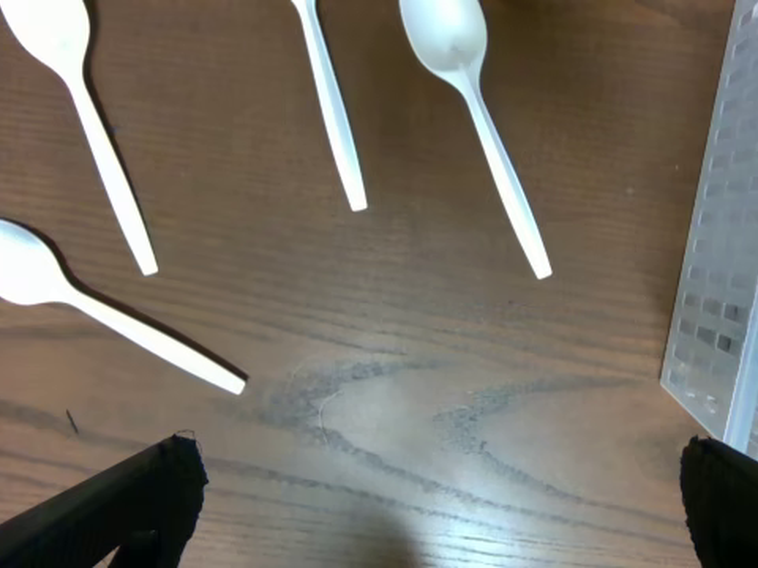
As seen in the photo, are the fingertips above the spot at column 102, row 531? Yes.
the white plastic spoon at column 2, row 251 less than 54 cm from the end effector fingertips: Yes.
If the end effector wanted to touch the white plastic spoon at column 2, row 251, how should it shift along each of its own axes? 22.4 cm to the left, 2.8 cm down, 17.2 cm forward.
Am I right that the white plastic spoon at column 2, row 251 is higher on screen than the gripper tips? Yes.
